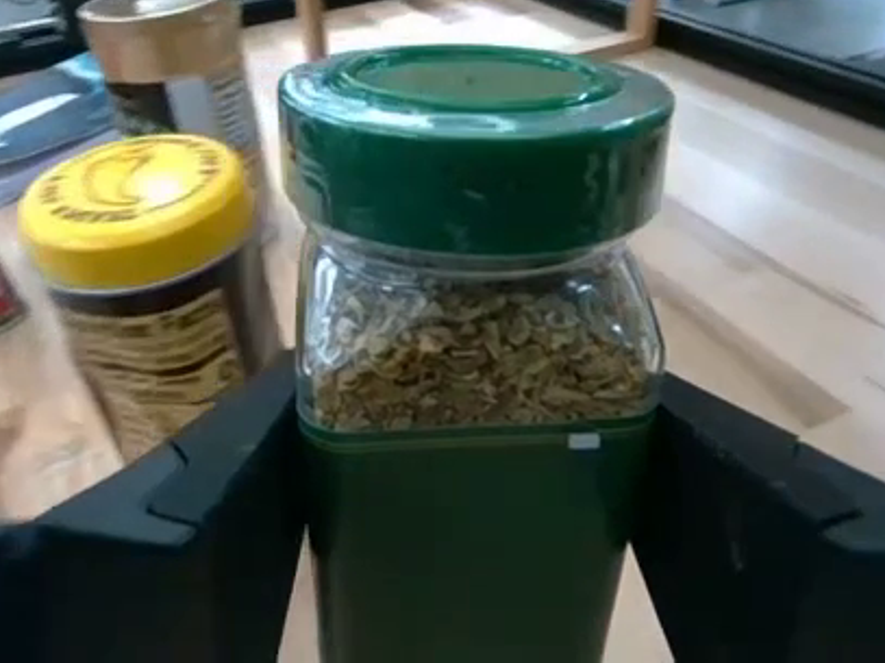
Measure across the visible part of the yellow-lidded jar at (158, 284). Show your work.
True span ≈ 4.4 cm
Edges: (65, 325), (256, 241)
Span in pixels = √((256 − 65)² + (325 − 241)²) = 209 px
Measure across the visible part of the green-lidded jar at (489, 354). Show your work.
True span ≈ 4.0 cm
Edges: (296, 354), (662, 354)
Span in pixels = 662 − 296 = 366 px
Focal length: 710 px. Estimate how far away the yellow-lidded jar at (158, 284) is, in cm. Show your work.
Distance = focal length × true span ÷ span in pixels = 710 × 4.4 ÷ 209 = 14.9 cm
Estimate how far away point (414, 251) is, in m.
0.068
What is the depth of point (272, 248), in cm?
32.6
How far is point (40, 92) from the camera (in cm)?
51.0
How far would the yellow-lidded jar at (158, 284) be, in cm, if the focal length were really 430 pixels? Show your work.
Distance = focal length × true span ÷ span in pixels = 430 × 4.4 ÷ 209 = 9.1 cm
